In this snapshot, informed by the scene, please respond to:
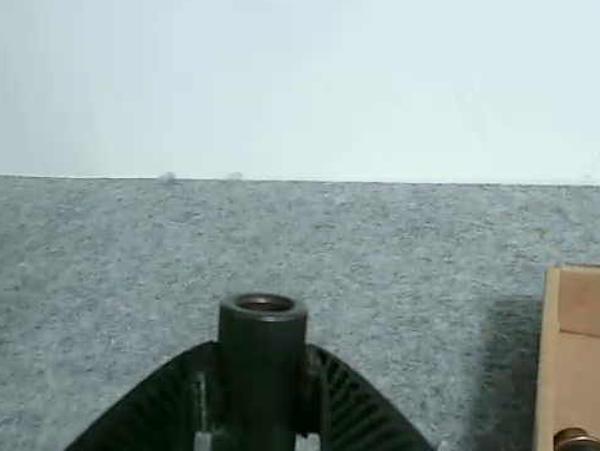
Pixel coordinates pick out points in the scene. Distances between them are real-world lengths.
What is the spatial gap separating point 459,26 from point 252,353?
1.093ft

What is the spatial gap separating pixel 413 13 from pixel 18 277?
12.78 inches

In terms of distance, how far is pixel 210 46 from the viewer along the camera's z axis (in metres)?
0.429

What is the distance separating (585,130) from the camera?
403 mm

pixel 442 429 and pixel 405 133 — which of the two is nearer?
pixel 442 429

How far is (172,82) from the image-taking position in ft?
1.479

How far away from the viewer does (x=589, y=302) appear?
27.5 centimetres

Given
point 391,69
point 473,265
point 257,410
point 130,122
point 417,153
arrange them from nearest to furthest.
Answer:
point 257,410, point 473,265, point 391,69, point 417,153, point 130,122

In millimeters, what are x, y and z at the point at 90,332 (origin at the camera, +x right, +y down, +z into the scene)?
(-124, 63, 326)

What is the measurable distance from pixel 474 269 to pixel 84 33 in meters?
0.343

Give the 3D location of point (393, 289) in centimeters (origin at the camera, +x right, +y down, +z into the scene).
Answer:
(5.6, 3.8, 33.5)

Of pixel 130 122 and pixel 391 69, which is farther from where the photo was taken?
pixel 130 122

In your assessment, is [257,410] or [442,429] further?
[442,429]

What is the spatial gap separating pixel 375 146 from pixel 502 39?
11.4cm

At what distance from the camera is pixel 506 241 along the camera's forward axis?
368mm

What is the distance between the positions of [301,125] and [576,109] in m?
0.195

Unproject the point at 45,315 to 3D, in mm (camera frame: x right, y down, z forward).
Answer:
(-158, 56, 343)

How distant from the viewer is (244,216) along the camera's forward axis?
427 mm

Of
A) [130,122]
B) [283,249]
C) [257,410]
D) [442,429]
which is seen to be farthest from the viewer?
[130,122]

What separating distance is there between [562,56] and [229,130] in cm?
24.6

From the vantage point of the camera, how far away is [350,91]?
1.390 feet

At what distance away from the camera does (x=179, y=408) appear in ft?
0.338

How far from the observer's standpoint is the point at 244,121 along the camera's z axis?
17.90 inches
